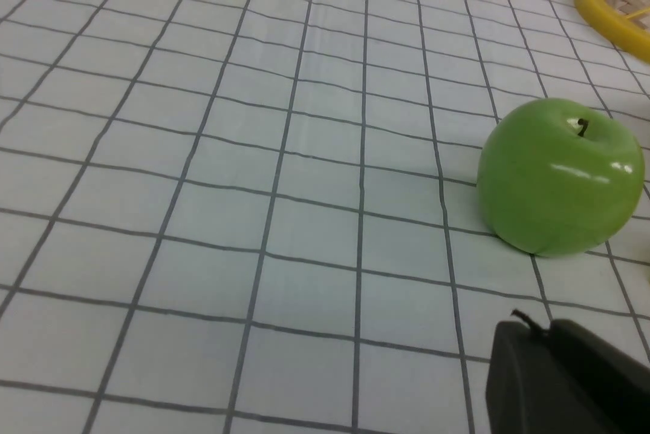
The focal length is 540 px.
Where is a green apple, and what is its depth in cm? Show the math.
Location: (560, 164)
Opposite edges: (484, 149), (633, 211)
Size in the image = √((633 - 484)² + (211 - 149)²) = 161 px
Real size ≈ 7.8 cm
Depth = focal length · real size / size in the image = 540 · 7.8 / 161 = 26.2 cm
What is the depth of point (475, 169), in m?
0.343
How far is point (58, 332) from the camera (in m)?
0.218
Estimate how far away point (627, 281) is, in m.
0.299
